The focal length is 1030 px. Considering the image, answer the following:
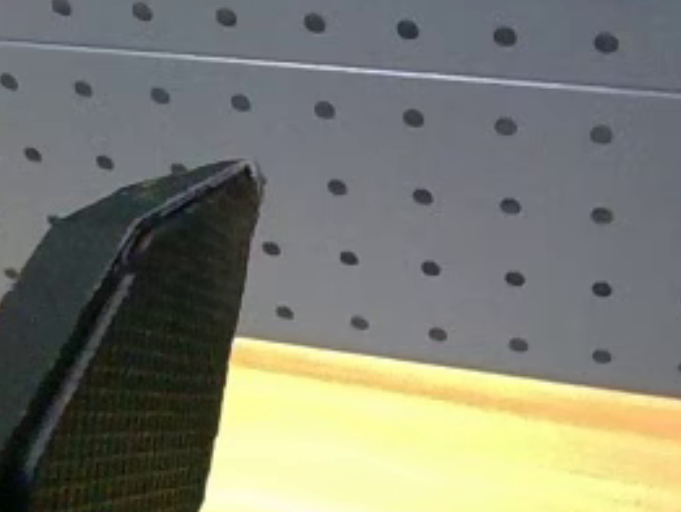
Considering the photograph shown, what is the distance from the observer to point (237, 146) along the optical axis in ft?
0.96

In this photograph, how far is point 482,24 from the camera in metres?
0.24

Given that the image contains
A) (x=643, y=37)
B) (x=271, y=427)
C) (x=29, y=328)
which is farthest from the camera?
(x=271, y=427)

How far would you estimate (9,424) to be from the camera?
0.07 meters

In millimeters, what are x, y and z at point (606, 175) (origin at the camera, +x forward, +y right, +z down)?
(257, 68, -20)

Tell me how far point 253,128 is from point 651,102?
110 millimetres

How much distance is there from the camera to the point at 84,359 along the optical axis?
7.0cm

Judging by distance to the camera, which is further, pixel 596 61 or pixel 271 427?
pixel 271 427

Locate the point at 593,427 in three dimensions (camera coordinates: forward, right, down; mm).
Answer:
(288, 71, 48)

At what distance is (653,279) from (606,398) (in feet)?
0.14

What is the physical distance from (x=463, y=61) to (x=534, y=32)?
0.067 ft

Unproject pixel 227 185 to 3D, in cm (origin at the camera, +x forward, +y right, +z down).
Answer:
(9.6, -1.0, -0.7)

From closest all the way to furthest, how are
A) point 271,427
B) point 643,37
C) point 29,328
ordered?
point 29,328
point 643,37
point 271,427

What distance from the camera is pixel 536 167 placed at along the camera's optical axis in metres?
0.26

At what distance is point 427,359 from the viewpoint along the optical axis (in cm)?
32.1

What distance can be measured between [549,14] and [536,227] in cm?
6.5

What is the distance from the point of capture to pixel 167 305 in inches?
3.17

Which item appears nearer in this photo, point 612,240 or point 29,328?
point 29,328

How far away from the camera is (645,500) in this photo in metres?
0.27

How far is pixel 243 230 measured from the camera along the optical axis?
3.98 inches

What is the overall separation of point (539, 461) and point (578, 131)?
93 millimetres

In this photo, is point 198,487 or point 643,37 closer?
point 198,487

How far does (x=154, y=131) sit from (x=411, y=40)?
0.285 feet
